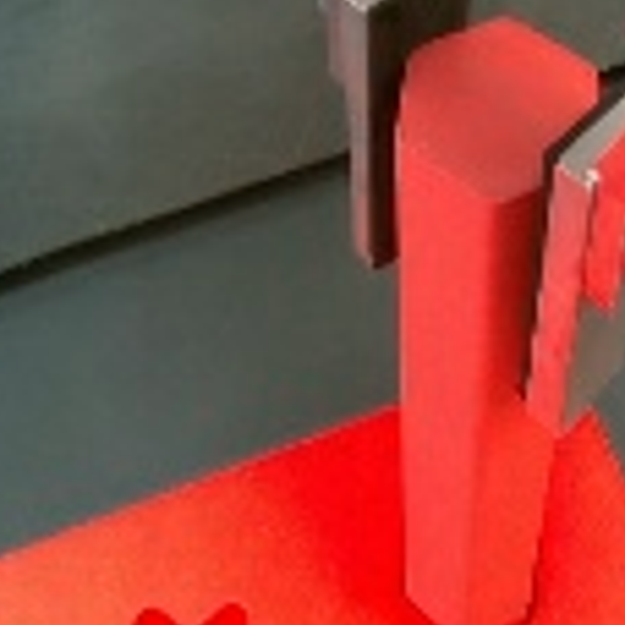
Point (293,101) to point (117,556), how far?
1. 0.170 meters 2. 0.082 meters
1.
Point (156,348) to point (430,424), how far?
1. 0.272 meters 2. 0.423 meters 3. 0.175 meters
3.
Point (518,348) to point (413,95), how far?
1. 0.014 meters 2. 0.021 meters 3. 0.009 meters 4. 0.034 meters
4.
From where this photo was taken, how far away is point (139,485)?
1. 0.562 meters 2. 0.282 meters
2.
